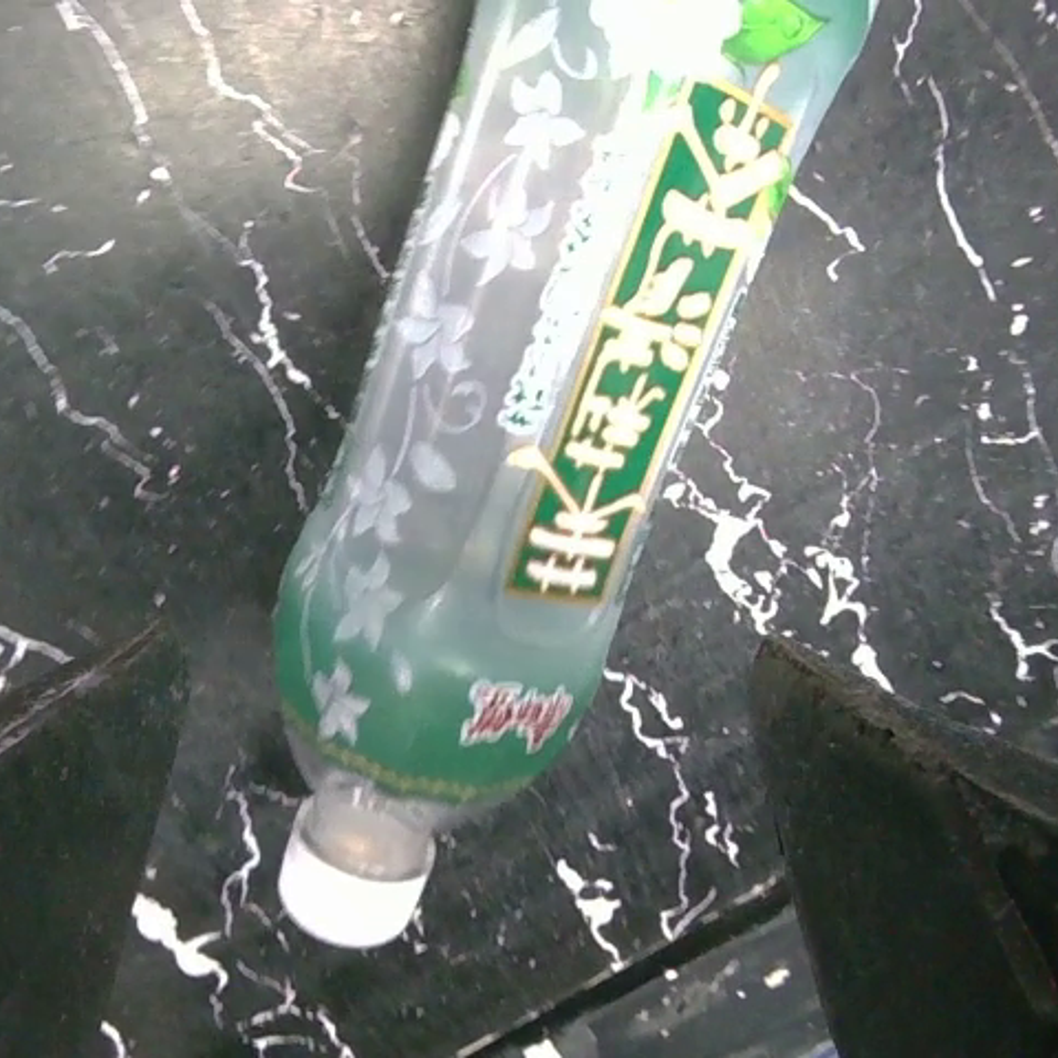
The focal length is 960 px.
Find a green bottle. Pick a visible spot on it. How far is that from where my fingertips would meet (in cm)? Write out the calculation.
Where the fingertips would meet: at (461, 659), depth: about 14.9 cm
Green bottle: at (549, 397), depth: about 14.7 cm
Ahead = object depth - fingertip depth = 14.7 - 14.9 = -0.2 cm
Right of the fingertips: about 1.4 cm
Down from the fingertips: about -4.0 cm
Straight-line distance = sqrt(ahead^2 + right^2 + down^2) = sqrt((-0.2)^2 + 1.4^2 + (-4.0)^2) = 4.2 cm
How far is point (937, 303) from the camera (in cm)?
22.4
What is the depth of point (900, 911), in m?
0.095
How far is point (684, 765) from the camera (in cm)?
25.4
